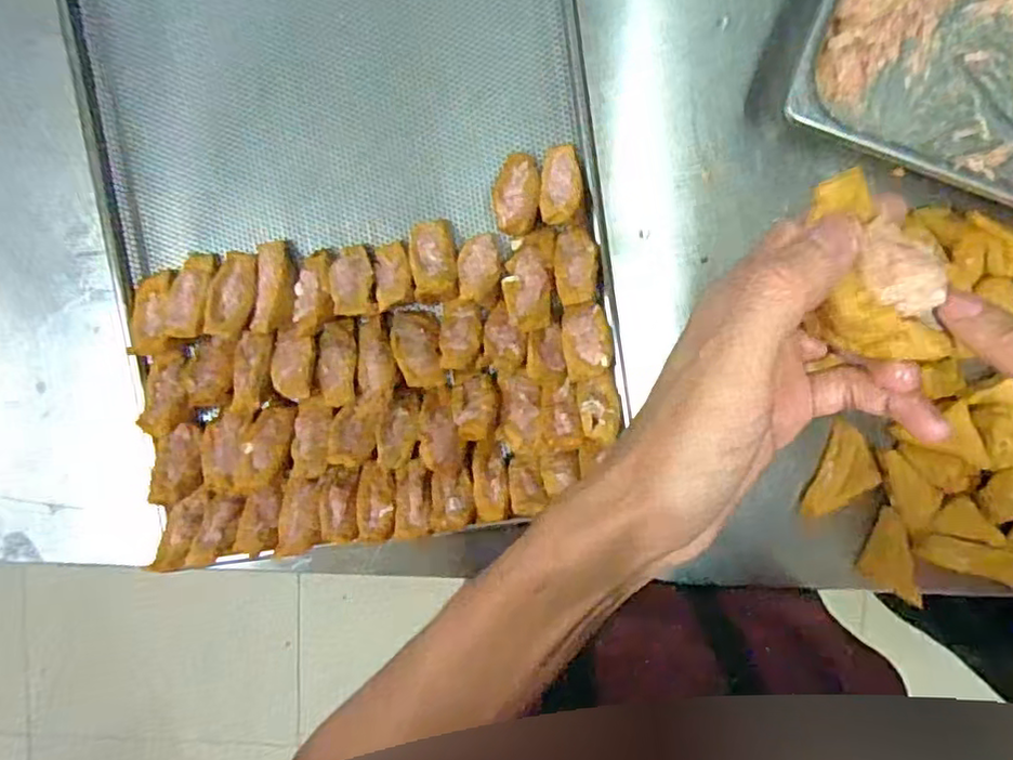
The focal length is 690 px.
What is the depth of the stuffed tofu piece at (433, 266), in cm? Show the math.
Endpoints: (430, 220), (437, 302)
Real size ≈ 6.6 cm
Size in the image = sqrt((437 - 430)^2 + (302 - 220)^2) = 82 px
Depth = focal length * real size / size in the image = 690 * 6.6 / 82 = 55.5 cm
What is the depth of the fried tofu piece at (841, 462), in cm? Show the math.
Endpoints: (853, 425), (813, 517)
Real size ≈ 8.5 cm
Size in the image = sqrt((853 - 813)^2 + (517 - 425)^2) = 100 px
Depth = focal length * real size / size in the image = 690 * 8.5 / 100 = 58.6 cm
